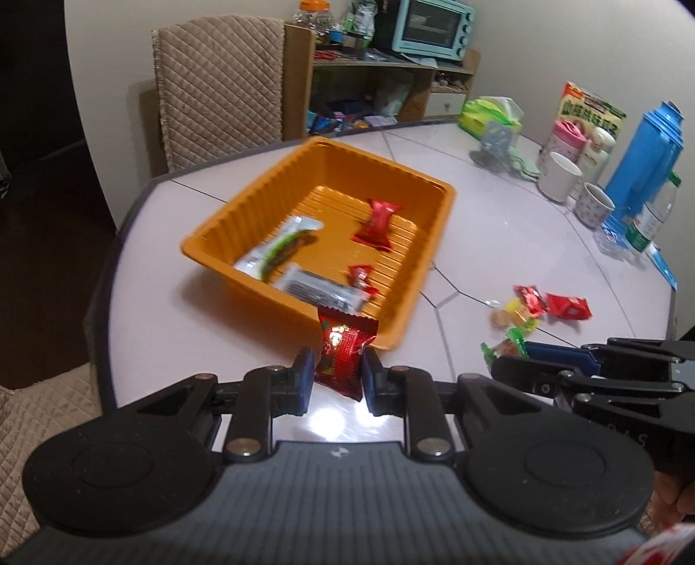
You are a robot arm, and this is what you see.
* **3D distance between the silver bar seen at (322,294) and the red snack packet seen at (341,354):** 16.6 cm
* **3D distance between the spot at pixel (516,28) and the padded chair seen at (217,87):** 125.7 cm
* **3D distance between the spot at pixel (152,131) and the orange tray seen at (269,183):** 106.5 cm
* **3D distance between the spot at pixel (546,164) and the spot at pixel (106,410):** 82.5 cm
* **3D distance between the spot at pixel (334,145) and the spot at pixel (146,59):** 98.9 cm
* **the red snack packet seen at (341,354) camera range:** 15.2 cm
